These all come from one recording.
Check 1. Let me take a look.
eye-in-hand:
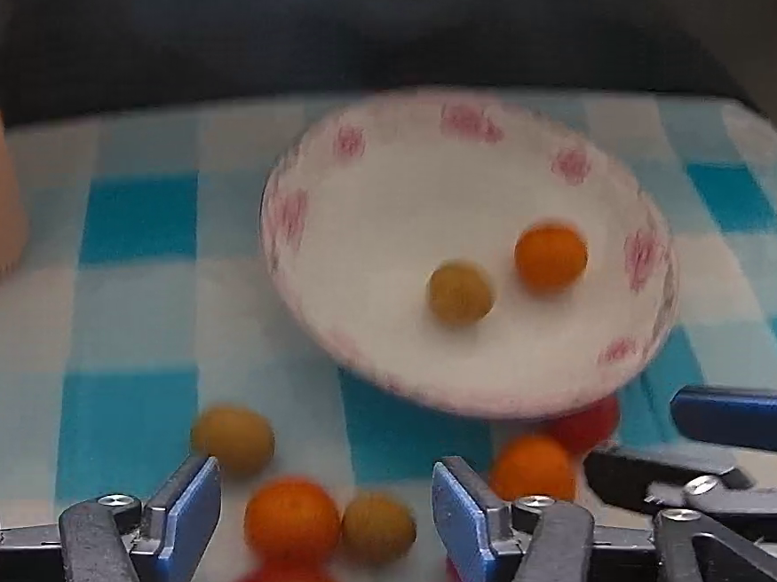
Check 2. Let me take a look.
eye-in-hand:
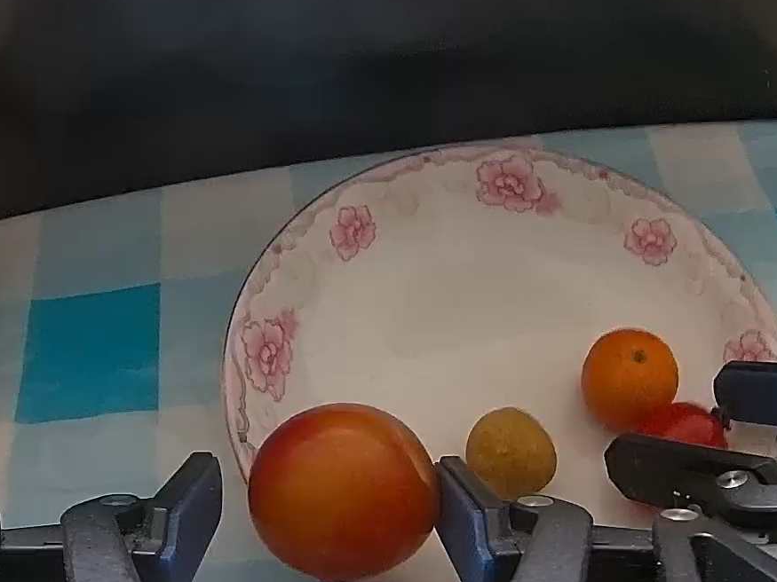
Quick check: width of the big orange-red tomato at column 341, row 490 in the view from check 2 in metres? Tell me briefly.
Probably around 0.039 m.
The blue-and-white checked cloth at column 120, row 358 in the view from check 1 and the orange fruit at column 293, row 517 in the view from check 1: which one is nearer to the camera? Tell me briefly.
the orange fruit
